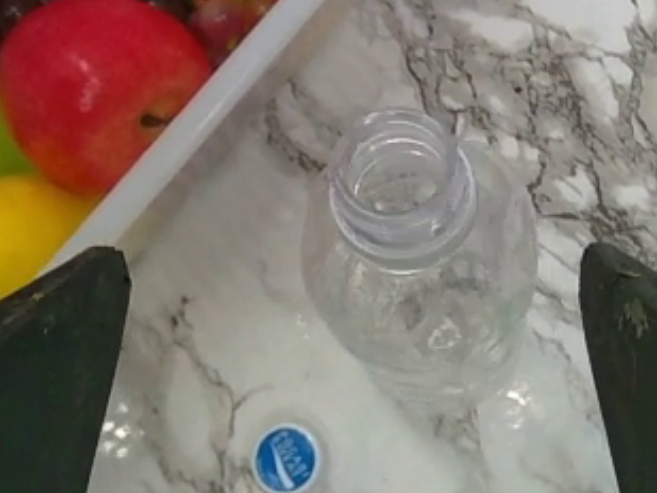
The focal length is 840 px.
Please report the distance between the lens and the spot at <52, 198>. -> 32.1 cm.
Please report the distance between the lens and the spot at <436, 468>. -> 35.0 cm.
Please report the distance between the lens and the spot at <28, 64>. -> 30.3 cm.
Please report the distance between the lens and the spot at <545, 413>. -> 34.6 cm.
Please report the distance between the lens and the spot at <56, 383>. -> 12.3 cm.
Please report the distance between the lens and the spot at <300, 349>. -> 37.2 cm.
